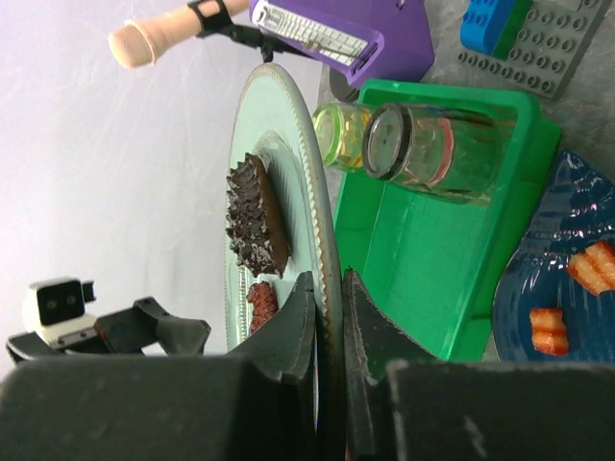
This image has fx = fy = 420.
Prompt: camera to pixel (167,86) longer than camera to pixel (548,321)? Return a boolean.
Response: true

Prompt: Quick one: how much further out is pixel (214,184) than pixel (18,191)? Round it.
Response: approximately 12 centimeters

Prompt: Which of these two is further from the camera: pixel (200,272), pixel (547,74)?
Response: pixel (200,272)

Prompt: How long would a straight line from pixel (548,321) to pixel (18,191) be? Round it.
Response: approximately 73 centimeters

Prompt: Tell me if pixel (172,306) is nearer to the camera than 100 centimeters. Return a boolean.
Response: true

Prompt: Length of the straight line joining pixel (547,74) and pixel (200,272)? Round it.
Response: approximately 66 centimeters

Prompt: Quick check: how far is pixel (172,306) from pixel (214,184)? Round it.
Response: approximately 24 centimeters

